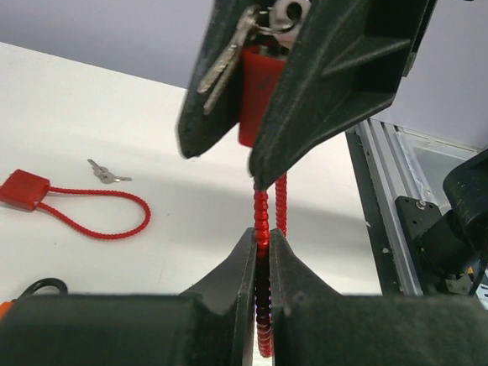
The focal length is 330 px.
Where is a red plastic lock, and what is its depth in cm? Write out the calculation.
Location: (25, 189)
Opposite edges: (18, 206), (29, 173)
Size in pixels = √((29 − 18)² + (206 − 173)²) = 35 px
Actual size ≈ 3.5 cm
Distance from the camera = focal length × actual size / size in pixels = 330 × 3.5 / 35 = 33.0 cm
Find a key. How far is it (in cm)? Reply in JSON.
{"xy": [221, 71], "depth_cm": 9.6}
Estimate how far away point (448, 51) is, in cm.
54.4
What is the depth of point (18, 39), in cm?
53.6
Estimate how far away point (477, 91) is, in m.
0.592
